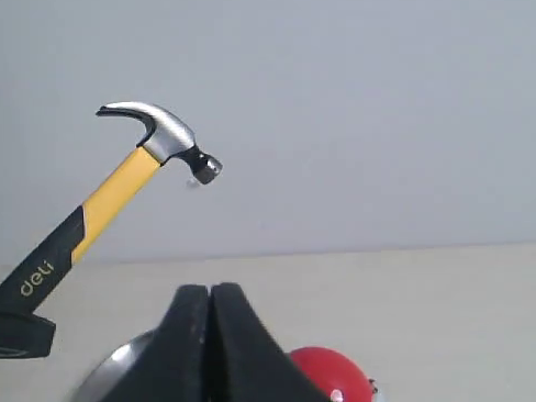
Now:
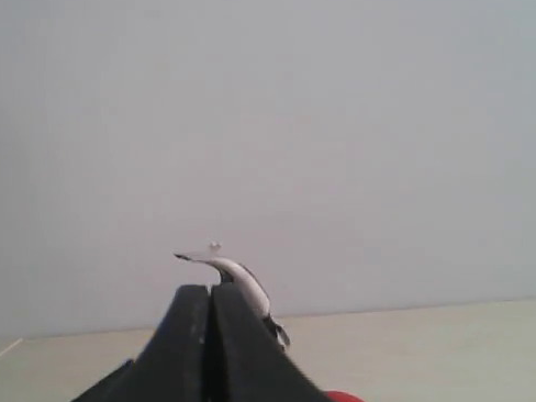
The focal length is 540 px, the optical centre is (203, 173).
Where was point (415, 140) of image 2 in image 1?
[408, 80]
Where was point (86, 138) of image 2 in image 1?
[55, 68]
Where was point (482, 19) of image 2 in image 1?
out of view
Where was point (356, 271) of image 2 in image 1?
[337, 213]
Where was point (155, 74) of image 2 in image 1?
out of view
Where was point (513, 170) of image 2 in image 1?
[507, 115]
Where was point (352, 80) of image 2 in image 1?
[345, 13]
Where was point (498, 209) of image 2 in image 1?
[487, 154]
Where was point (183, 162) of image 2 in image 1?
[161, 96]
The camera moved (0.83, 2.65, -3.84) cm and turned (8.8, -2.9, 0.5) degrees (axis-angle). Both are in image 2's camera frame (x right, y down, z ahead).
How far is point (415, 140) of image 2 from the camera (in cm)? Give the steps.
Same point in image 1: (408, 80)
Lens distortion: small
Without the rotation = (408, 80) rotated by (-8.8, 2.9, -0.5) degrees = (436, 161)
Parallax in x = 436 − 415 = 21 px
Pixels from centre = 436 − 203 = 233 px
Depth = (focal length × move right − pixels from centre × move ahead) ÷ parallax = (540 × 0.83 − 233 × (-3.84)) ÷ 21 = (448.2 − (-894.72)) ÷ 21 = 1342.92 ÷ 21 = 63.9 cm
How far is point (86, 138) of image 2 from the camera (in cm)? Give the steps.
Same point in image 1: (55, 68)
Lens distortion: small
Without the rotation = (55, 68) rotated by (-8.8, 2.9, -0.5) degrees = (86, 154)
Parallax in y = 154 − 138 = 16 px
Pixels from centre = 154 − 173 = -19 px
Depth = (focal length × move down − pixels from centre × move ahead) ÷ parallax = (540 × 2.65 − (-19) × (-3.84)) ÷ 16 = (1431 − 72.96) ÷ 16 = 1358.04 ÷ 16 = 84.9 cm
